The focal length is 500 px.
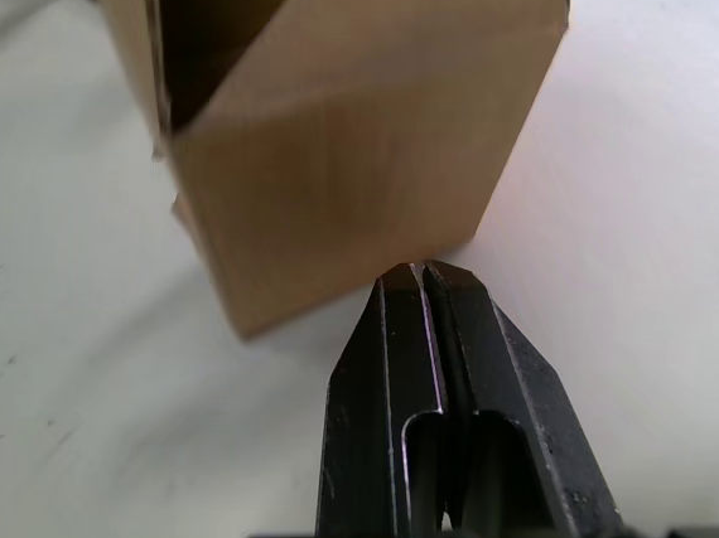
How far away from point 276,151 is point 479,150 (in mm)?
42

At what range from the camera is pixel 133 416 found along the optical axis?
0.330ft

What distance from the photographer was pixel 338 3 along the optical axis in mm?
60

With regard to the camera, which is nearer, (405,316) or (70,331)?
(405,316)

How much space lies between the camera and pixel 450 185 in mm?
95

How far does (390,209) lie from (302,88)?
32mm

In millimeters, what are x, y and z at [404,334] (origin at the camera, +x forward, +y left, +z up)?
(69, -6, -9)

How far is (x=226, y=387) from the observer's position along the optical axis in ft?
0.34

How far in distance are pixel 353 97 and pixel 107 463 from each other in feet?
0.27

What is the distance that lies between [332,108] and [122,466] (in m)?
0.08

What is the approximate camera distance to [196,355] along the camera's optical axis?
0.347 feet

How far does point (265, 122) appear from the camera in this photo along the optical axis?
0.07 meters

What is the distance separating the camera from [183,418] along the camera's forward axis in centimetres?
10.0

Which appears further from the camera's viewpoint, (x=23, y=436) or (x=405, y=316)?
(x=23, y=436)

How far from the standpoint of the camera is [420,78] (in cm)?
7.1

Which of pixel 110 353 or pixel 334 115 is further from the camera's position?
pixel 110 353

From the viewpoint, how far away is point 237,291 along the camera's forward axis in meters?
0.09

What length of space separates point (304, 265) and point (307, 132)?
30 millimetres

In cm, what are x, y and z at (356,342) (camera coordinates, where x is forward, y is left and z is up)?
(7.1, 0.0, -1.0)

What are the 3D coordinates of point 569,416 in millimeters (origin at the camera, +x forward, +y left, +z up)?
(62, -27, -19)

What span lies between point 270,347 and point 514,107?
0.07 metres
